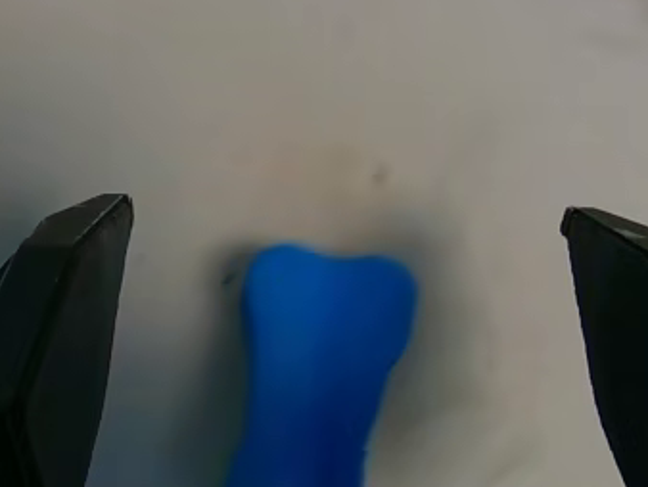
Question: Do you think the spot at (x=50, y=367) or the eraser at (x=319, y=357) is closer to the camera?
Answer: the spot at (x=50, y=367)

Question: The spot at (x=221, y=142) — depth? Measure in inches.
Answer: 6.3 inches

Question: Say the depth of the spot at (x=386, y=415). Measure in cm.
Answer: 15.2 centimeters

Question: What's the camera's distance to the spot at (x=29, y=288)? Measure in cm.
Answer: 8.8 centimeters

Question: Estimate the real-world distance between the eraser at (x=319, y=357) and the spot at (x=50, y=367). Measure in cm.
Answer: 6.4 centimeters

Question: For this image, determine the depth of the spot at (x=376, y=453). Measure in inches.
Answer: 5.9 inches

